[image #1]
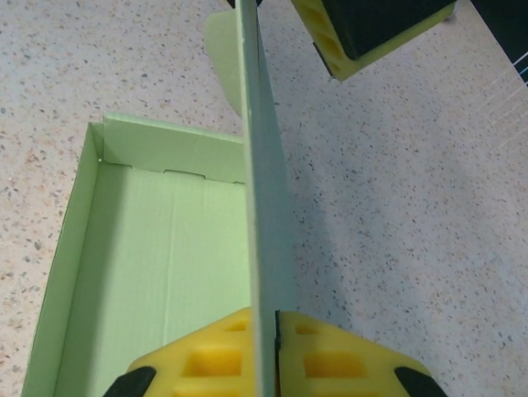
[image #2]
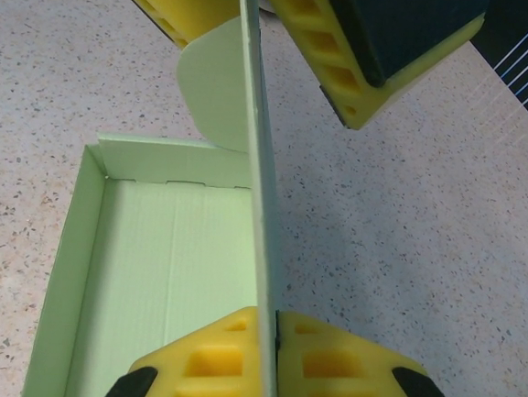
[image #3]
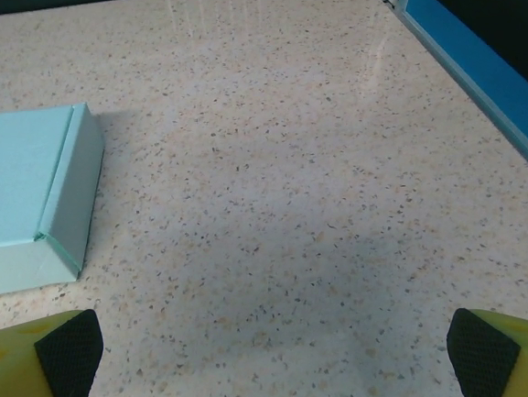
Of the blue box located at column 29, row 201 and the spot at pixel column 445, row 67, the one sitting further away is the spot at pixel column 445, row 67.
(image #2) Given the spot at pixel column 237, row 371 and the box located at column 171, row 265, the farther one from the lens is the box located at column 171, row 265.
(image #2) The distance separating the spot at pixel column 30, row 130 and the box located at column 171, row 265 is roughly 6 in.
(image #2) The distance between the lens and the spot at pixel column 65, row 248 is 7 in.
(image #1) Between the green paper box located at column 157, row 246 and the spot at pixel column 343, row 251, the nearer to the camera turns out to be the green paper box located at column 157, row 246.
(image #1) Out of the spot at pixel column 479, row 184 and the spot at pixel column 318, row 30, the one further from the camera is the spot at pixel column 479, row 184.
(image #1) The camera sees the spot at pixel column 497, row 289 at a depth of 11 in.
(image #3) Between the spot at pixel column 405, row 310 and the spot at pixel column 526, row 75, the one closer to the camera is the spot at pixel column 405, row 310.
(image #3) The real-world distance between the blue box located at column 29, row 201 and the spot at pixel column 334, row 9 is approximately 13 in.
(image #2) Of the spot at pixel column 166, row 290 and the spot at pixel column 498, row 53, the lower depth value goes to the spot at pixel column 166, row 290.
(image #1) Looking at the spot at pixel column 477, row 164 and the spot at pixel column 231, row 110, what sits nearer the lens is the spot at pixel column 231, row 110.
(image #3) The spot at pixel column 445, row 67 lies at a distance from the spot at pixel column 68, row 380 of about 14 in.
